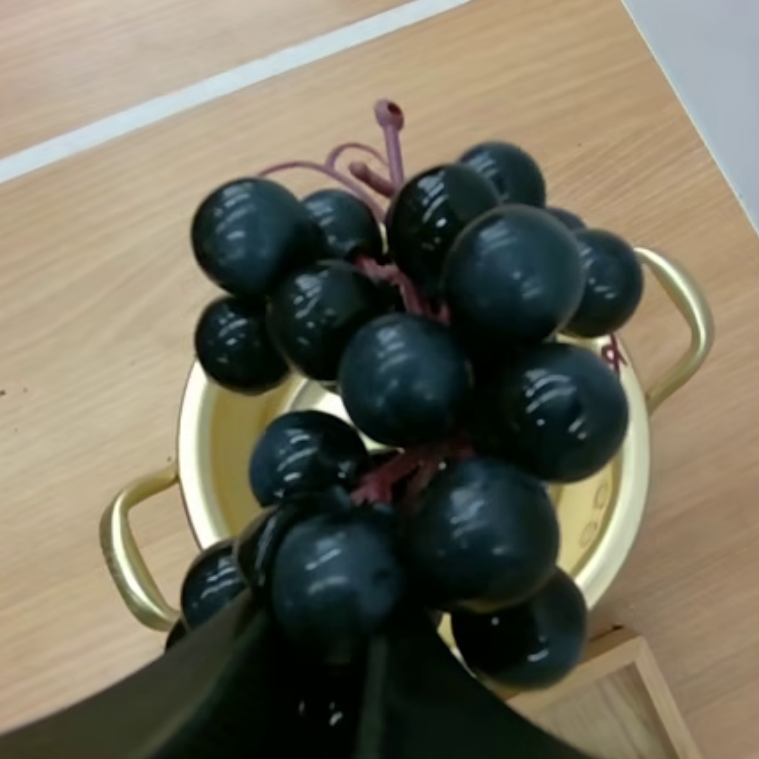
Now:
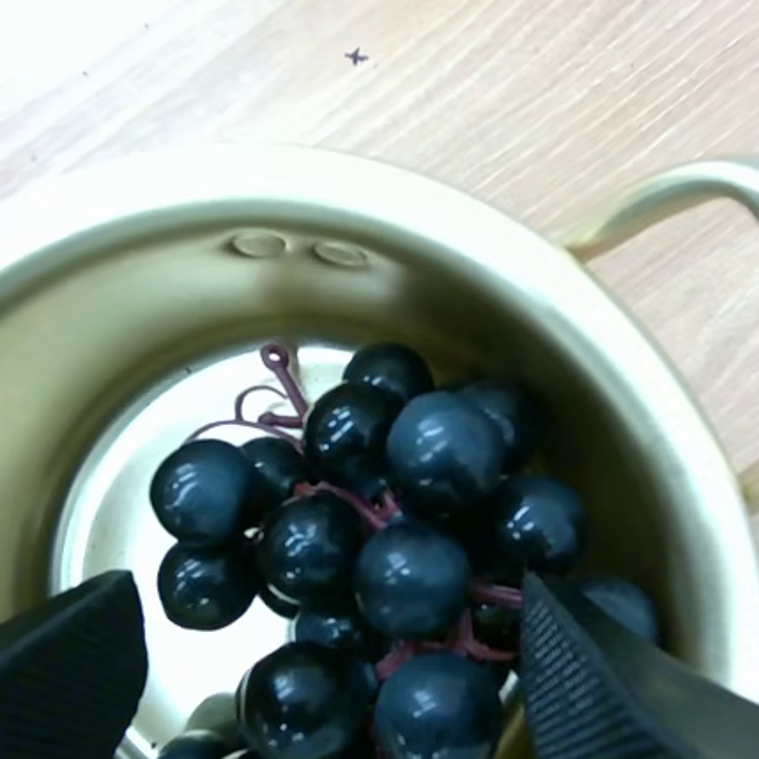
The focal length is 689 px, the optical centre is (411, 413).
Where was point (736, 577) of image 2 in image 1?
[634, 419]
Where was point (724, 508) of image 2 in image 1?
[631, 391]
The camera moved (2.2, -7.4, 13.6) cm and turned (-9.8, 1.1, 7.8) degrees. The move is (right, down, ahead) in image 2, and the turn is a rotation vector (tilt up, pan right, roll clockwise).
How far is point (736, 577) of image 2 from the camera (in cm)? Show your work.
Same point in image 1: (634, 419)
Lens distortion: small
Corrected for the turn = (634, 419) rotated by (9.8, -1.1, -7.8) degrees = (614, 271)
Parallax in y = 271 - 577 = -306 px
Pixels from centre = 271 - 413 = -142 px
Depth = (focal length · move down - pixels from centre · move ahead) / parallax = (689 · (-7.4) - (-142) · 13.6) / (-306) = (-5098.6 - (-1931.2)) / (-306) = -3167.4 / (-306) = 10.4 cm
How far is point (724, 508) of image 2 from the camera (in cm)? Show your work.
Same point in image 1: (631, 391)
Lens distortion: small
Corrected for the turn = (631, 391) rotated by (9.8, -1.1, -7.8) degrees = (608, 242)
Parallax in y = 242 - 508 = -266 px
Pixels from centre = 242 - 413 = -171 px
Depth = (focal length · move down - pixels from centre · move ahead) / parallax = (689 · (-7.4) - (-171) · 13.6) / (-266) = (-5098.6 - (-2325.6)) / (-266) = -2773 / (-266) = 10.4 cm
